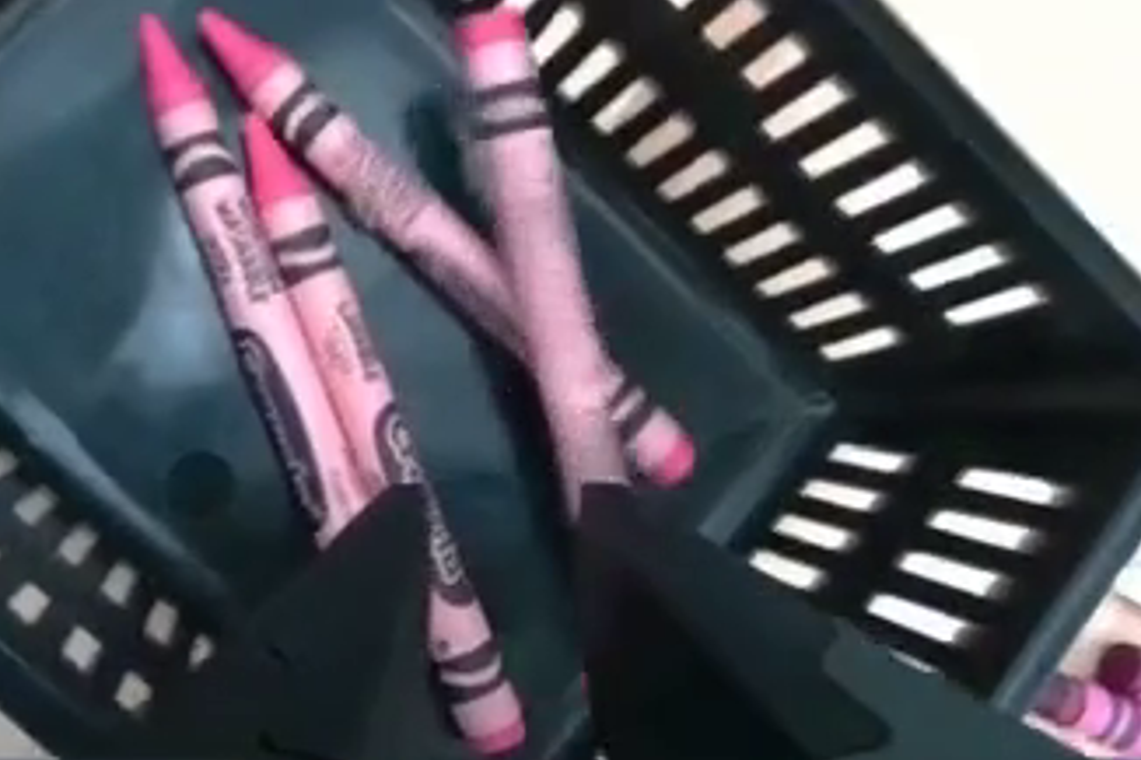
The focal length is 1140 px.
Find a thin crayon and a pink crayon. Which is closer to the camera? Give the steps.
Thin crayon: at (1139, 674), depth ≈ 17.8 cm
Pink crayon: at (292, 218), depth ≈ 15.3 cm
Comparison: 15.3 < 17.8
Closer to the camera: pink crayon
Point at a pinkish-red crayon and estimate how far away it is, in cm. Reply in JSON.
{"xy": [208, 180], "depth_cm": 15.2}
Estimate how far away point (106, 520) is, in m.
0.147
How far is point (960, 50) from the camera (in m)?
0.188
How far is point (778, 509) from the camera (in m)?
0.165
